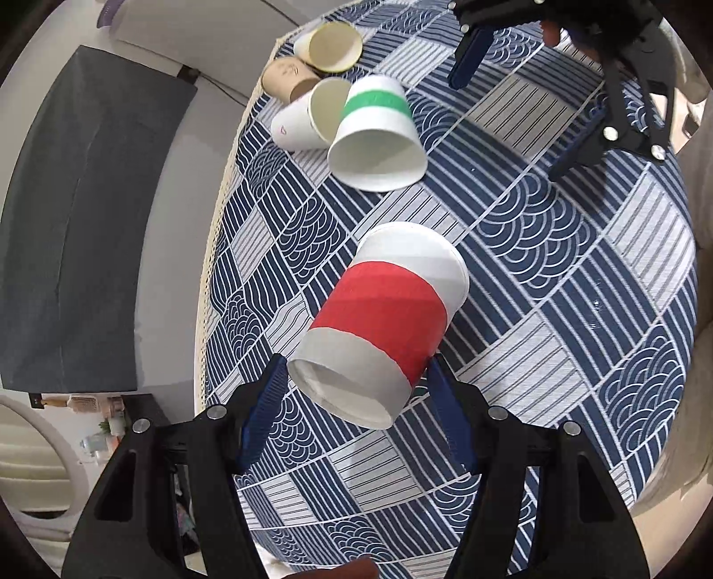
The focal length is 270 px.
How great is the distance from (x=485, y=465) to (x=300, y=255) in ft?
0.811

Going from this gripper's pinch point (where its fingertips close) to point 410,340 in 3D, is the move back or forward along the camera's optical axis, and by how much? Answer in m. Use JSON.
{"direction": "back", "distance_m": 0.023}

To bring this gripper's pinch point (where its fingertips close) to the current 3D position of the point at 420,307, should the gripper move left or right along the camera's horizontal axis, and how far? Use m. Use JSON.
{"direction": "right", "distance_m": 0.028}

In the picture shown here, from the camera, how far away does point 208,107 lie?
773 mm

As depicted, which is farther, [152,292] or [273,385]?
[152,292]

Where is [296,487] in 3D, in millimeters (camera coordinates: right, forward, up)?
(-67, 249, -224)

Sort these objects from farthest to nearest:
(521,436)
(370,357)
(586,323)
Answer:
1. (586,323)
2. (370,357)
3. (521,436)

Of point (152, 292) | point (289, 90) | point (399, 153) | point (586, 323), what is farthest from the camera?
point (152, 292)

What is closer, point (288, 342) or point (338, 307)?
point (338, 307)

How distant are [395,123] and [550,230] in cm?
12.8

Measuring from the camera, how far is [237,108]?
876mm

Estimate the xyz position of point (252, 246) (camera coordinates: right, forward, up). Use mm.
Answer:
(-127, 322, 54)

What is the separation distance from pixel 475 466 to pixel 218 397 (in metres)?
0.378

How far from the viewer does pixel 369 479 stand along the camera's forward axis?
20.3cm

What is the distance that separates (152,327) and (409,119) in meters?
0.995

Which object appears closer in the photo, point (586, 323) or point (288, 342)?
point (586, 323)

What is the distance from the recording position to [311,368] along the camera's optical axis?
102 mm

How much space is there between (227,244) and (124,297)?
0.667 meters

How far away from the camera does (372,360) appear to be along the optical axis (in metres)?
0.098

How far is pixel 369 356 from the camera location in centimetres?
9.8

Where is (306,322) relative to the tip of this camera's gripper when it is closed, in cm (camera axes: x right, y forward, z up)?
(-4.5, 12.7, 0.4)

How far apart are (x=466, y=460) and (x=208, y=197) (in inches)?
42.52

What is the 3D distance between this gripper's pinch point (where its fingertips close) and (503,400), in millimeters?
112

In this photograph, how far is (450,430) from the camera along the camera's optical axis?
0.082m

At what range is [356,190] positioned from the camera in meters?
0.242

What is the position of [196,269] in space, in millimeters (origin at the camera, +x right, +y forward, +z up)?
(-585, 891, 77)

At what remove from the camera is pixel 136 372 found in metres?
0.719
